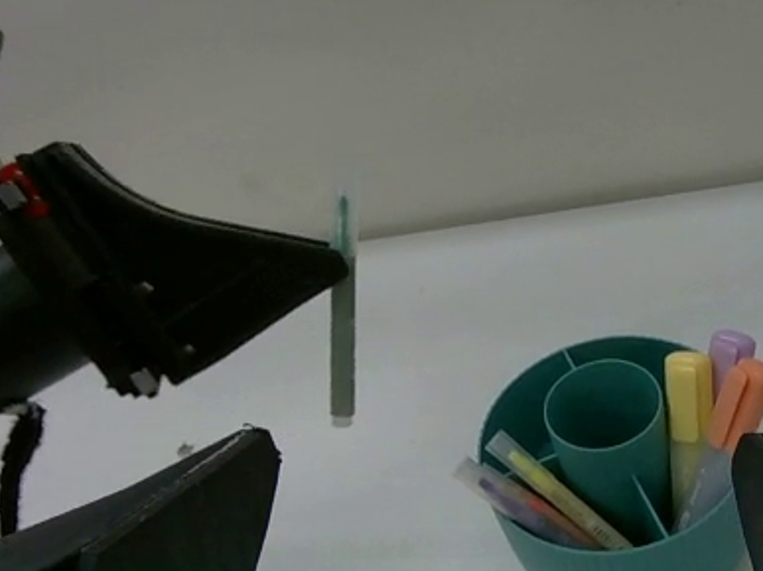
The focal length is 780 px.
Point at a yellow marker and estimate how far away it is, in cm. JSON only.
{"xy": [689, 371], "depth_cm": 38.7}
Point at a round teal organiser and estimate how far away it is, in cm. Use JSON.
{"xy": [606, 430], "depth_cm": 44.6}
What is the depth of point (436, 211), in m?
0.761
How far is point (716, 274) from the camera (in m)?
0.621
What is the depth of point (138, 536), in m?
0.097
